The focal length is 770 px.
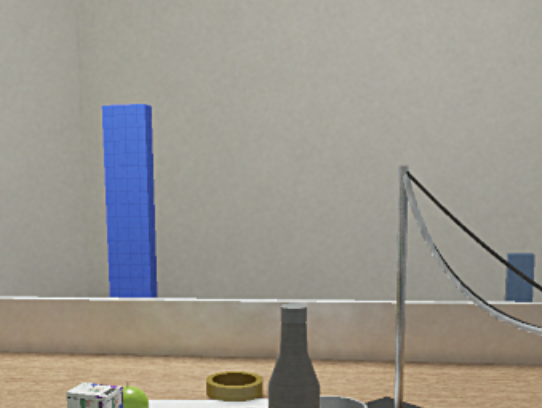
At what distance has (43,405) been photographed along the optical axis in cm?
120.8

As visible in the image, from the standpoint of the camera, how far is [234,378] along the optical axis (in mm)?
1320

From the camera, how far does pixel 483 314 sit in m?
1.479

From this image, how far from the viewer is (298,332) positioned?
0.864 metres
